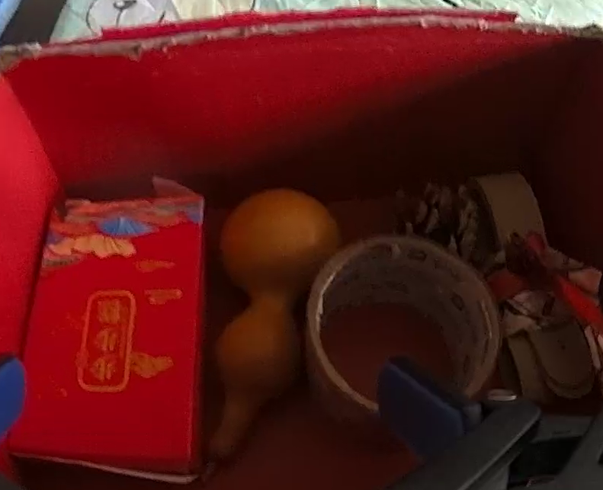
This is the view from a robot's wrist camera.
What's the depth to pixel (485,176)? ~30.7 centimetres.
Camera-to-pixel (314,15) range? ~22.7 centimetres.
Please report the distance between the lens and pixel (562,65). ~25.0 centimetres.
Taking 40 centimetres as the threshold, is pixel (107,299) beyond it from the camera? No.
